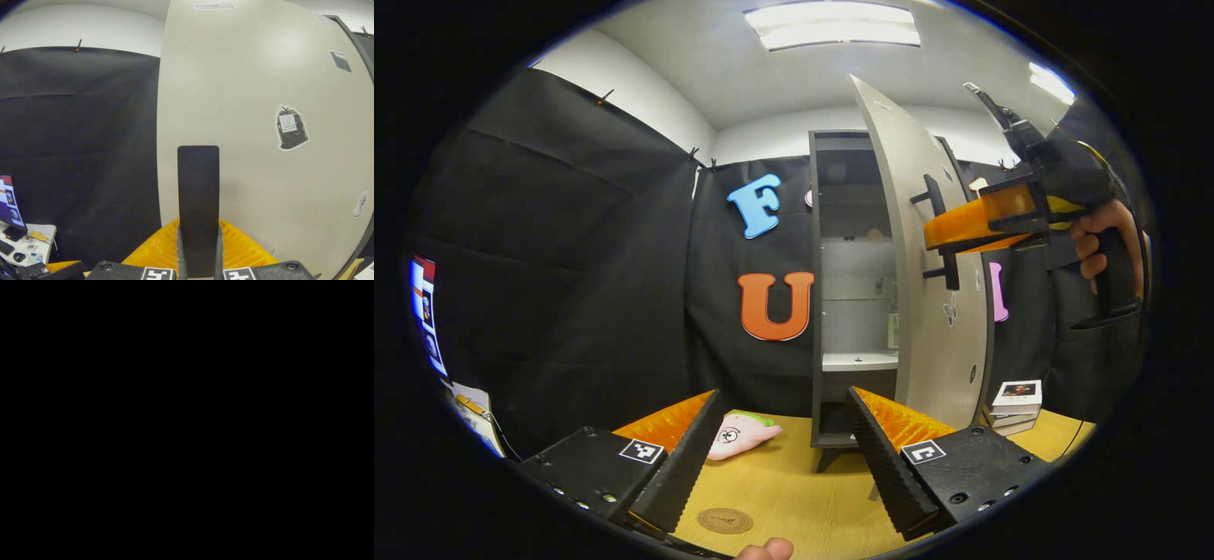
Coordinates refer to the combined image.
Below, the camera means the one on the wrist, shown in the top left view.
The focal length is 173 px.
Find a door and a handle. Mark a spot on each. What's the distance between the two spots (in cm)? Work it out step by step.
Door: pixel (262, 91), depth ≈ 16.6 cm
Handle: pixel (198, 200), depth ≈ 11.9 cm
Gap in the image plane ≈ 13.4 cm
Depth gap = 16.6 - 11.9 = 4.7 cm
Straight-line distance = √(gap in the image plane² + depth gap²) = √(13.4² + 4.7²) = 14.2 cm
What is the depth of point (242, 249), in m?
0.087
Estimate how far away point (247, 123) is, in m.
0.175
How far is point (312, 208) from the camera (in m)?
0.147
